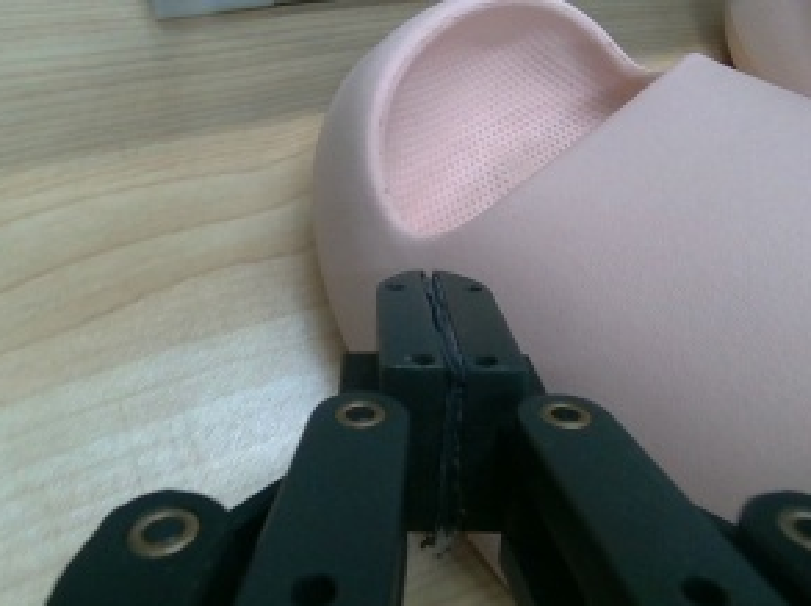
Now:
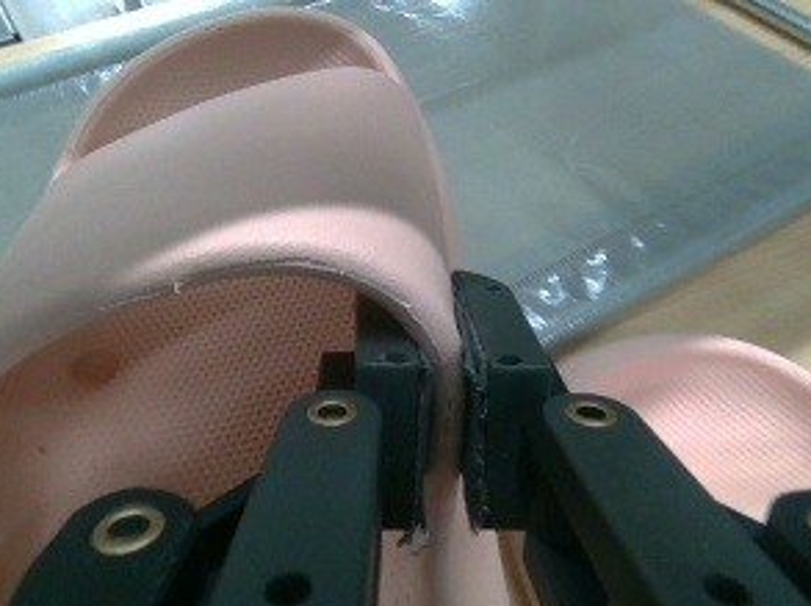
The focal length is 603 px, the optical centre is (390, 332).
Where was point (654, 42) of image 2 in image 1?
out of view
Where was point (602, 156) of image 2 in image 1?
out of view
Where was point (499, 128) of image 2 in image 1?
out of view
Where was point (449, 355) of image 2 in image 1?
moved
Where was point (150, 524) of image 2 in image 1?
on the gripper
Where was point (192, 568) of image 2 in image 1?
on the gripper
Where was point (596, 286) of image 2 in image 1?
out of view
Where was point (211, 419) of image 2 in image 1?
out of view
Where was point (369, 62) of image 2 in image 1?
out of view
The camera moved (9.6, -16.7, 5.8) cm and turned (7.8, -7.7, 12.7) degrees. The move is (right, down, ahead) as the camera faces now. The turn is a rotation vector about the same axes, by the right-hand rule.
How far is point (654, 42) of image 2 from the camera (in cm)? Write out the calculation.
In image 1: out of view, so can't triangulate
Estimated depth ≈ 30.7 cm
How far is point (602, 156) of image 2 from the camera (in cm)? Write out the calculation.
In image 1: out of view, so can't triangulate
Estimated depth ≈ 25.8 cm
